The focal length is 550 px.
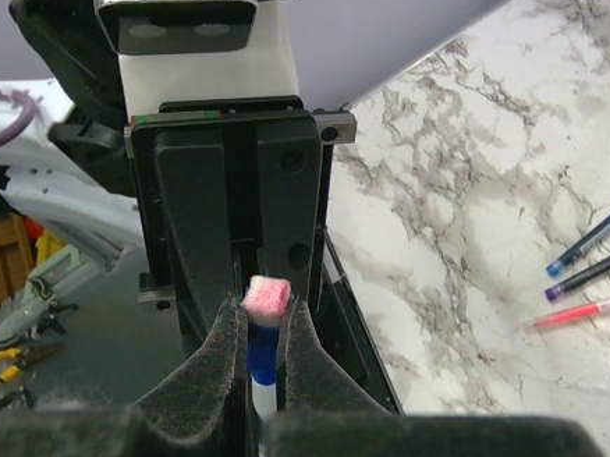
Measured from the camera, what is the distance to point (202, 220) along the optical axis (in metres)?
0.175

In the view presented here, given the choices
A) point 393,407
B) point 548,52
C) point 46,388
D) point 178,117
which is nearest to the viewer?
point 178,117

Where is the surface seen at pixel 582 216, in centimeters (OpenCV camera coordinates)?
(22.5, -1.0, 44.4)

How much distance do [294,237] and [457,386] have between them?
0.959 ft

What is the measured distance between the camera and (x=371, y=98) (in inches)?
26.35

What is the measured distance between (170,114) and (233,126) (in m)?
0.021

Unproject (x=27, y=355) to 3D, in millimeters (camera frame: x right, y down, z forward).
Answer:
(-384, 176, 739)

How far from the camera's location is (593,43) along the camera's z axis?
21.09 inches

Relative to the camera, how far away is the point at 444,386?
16.78 inches

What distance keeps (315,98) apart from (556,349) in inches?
17.60

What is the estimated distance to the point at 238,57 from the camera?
0.177 metres

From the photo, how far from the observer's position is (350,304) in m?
0.517

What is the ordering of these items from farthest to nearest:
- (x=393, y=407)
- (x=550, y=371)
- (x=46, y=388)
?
(x=46, y=388)
(x=393, y=407)
(x=550, y=371)

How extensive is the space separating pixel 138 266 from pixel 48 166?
0.311 meters

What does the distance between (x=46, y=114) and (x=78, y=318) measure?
47.3cm

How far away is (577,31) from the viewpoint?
1.822ft

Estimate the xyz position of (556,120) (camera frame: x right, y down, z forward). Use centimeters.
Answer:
(23.3, -10.0, 50.9)

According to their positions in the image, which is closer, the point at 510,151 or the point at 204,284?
the point at 204,284

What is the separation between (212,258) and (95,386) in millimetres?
544

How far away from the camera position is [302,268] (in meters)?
0.186

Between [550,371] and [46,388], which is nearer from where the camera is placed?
[550,371]

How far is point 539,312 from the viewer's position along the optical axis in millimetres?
420

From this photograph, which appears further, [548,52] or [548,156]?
[548,52]
